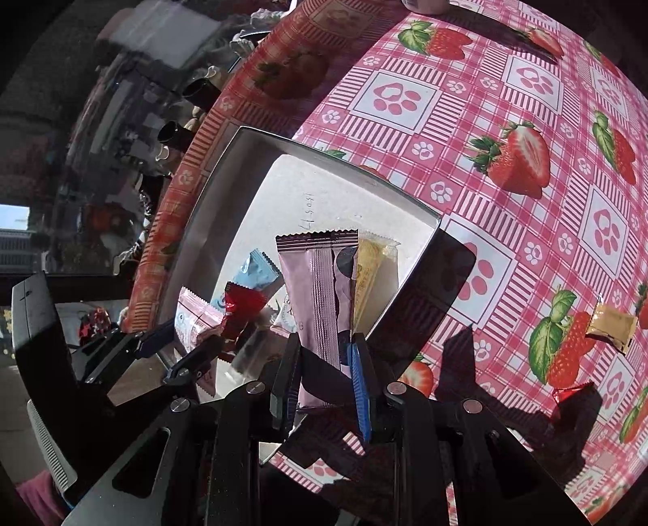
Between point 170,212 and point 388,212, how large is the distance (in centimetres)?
22.2

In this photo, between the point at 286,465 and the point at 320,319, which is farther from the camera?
the point at 286,465

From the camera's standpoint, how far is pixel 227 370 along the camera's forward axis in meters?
0.248

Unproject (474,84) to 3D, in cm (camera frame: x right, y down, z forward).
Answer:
(14.5, -18.8, 15.9)

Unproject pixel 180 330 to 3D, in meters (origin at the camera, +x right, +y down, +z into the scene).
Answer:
(-0.118, 0.045, 0.173)

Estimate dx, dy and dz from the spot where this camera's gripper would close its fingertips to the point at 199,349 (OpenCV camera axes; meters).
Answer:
(-0.091, 0.016, 0.026)

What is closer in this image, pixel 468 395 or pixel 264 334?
pixel 468 395

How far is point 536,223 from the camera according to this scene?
0.150 metres

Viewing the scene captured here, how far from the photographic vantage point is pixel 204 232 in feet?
0.808

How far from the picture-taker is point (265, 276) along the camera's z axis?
22.0 cm

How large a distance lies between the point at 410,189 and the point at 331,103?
12.4cm

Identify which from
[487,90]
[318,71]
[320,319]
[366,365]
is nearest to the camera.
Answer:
[366,365]

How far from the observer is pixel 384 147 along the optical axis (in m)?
0.191

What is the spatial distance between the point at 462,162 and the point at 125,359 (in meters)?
0.313

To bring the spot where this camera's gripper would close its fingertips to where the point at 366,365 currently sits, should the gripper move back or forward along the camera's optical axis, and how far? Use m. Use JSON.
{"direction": "back", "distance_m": 0.037}

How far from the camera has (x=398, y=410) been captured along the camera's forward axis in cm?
6.8

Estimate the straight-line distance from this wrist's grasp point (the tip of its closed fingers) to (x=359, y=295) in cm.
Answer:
5.7

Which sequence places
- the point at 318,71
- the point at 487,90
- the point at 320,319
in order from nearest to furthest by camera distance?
1. the point at 320,319
2. the point at 487,90
3. the point at 318,71

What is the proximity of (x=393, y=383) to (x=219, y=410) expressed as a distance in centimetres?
6.0

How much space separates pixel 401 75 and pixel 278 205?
18.6 cm

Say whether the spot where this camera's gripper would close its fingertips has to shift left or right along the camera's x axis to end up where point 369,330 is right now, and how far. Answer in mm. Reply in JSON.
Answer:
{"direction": "right", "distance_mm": 30}

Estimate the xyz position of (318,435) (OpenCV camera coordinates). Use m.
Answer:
(-0.009, 0.161, 0.215)

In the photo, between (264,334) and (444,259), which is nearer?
(444,259)

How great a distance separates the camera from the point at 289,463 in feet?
0.739

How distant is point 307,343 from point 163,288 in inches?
9.65

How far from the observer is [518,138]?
0.482 feet

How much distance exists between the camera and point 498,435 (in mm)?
48
